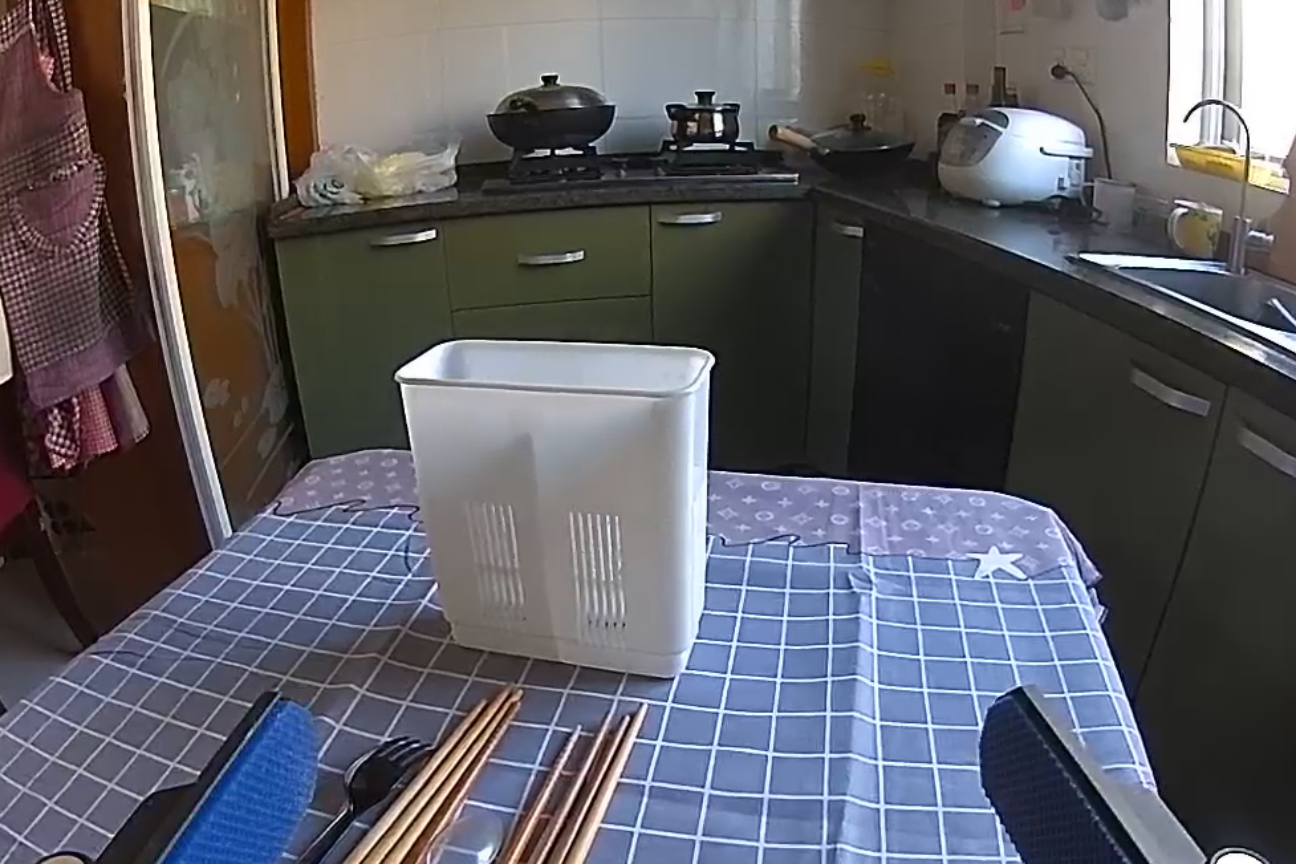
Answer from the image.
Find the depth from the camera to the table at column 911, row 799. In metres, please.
Around 0.328m.
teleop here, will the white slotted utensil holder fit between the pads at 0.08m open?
No.
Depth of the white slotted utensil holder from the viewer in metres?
Around 0.378m.
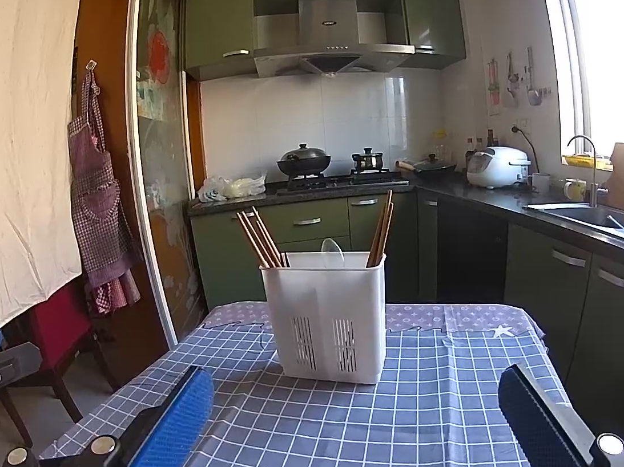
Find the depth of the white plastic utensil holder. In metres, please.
Around 0.407m.
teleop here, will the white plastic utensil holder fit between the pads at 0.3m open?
Yes.
